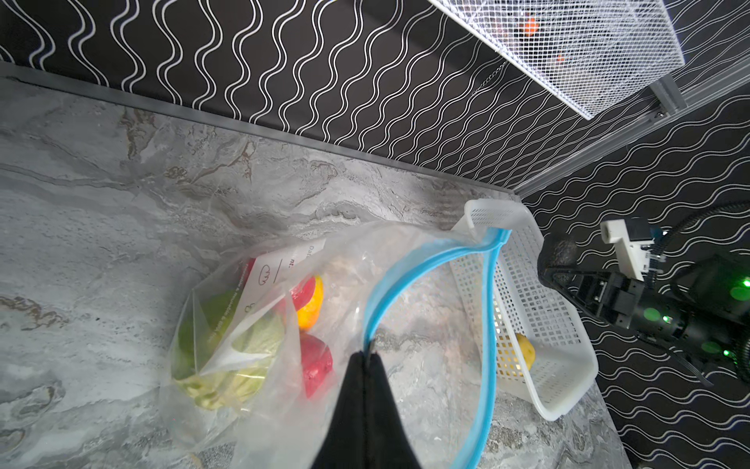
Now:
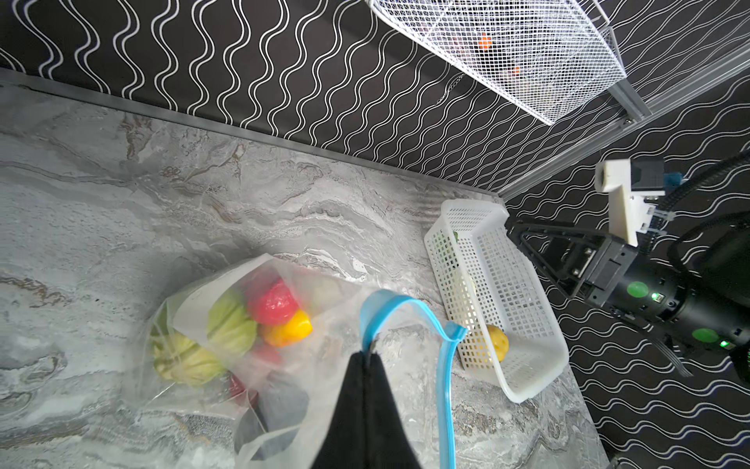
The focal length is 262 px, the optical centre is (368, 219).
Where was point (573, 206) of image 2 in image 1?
[595, 204]
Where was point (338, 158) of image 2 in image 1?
[352, 155]
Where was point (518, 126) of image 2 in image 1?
[542, 120]
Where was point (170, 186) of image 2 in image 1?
[175, 189]
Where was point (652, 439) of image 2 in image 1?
[681, 450]
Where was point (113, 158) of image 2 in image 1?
[113, 158]
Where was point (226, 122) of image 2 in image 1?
[234, 117]
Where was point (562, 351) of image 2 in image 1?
[591, 361]
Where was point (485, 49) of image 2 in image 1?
[531, 34]
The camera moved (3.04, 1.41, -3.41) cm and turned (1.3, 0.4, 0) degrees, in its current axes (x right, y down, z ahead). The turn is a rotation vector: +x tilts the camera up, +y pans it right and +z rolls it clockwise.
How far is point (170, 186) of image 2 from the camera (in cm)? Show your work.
Same point in image 1: (175, 189)
Lens distortion: small
With the camera's turn undone = (175, 189) rotated by (-1.3, -0.4, 0) degrees = (173, 195)
Shift in y = 195 − 186 = 9 px, too small to triangulate
Depth by eye ≈ 36.9 cm
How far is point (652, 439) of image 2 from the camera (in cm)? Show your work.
Same point in image 1: (681, 450)
Lens distortion: small, but non-square pixels can throw off triangulation
Depth by eye ≈ 62.2 cm
